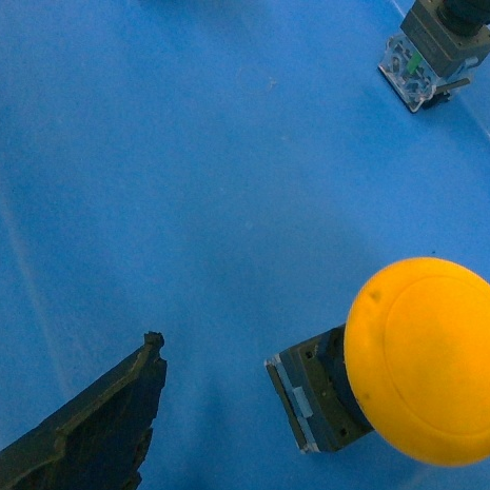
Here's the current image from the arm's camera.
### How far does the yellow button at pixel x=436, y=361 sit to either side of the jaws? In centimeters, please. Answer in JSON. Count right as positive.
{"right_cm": 1.6}

